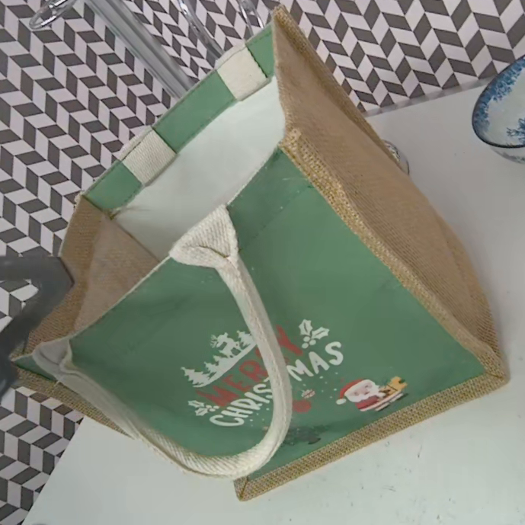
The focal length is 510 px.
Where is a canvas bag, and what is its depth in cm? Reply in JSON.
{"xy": [251, 306], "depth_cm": 27.1}
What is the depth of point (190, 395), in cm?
32.6
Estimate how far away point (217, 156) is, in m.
0.454
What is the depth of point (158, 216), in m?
0.469
